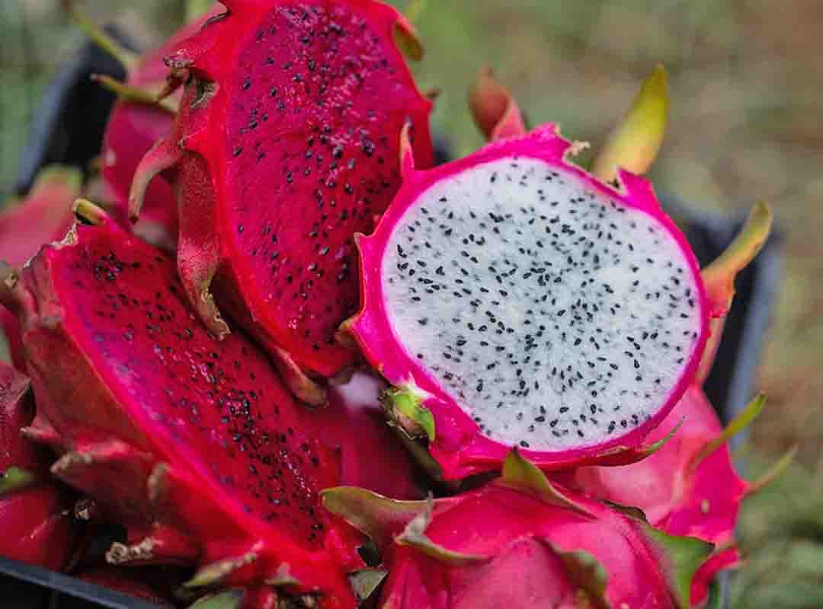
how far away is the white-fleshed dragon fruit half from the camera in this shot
39.9cm
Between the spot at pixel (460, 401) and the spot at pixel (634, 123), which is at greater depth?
The spot at pixel (634, 123)
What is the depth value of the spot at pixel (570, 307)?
40.1cm
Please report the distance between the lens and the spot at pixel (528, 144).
41.2cm
